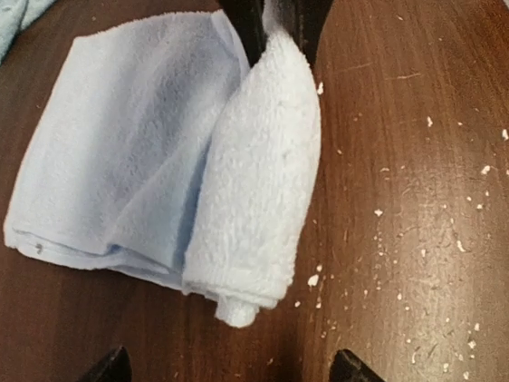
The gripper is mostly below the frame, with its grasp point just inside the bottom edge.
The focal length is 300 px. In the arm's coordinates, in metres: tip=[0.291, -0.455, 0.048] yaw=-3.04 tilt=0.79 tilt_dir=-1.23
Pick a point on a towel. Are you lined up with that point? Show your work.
Towel: at (168, 173)
Going straight down, the gripper lands at: (248, 355)
Offset right in the image ≈ -0.035 m
Offset up in the image ≈ 0.083 m
Image right, in the arm's axes = (cos(yaw), sin(yaw)) = (cos(-3.04), sin(-3.04)) = (-0.995, -0.101)
Image up, in the arm's axes = (-sin(yaw), cos(yaw)) = (0.101, -0.995)
Move = offset right × image right + offset up × image up = -0.035 × (-0.995, -0.101) + 0.083 × (0.101, -0.995) = (0.043, -0.079) m
Goal = tip + move = (0.291, -0.455) + (0.043, -0.079) = (0.334, -0.534) m
Length of the move = √(0.043² + (-0.079)²) = 0.090 m
Lined up (within 0.02 m)? 0.090 ≥ 0.02, so no
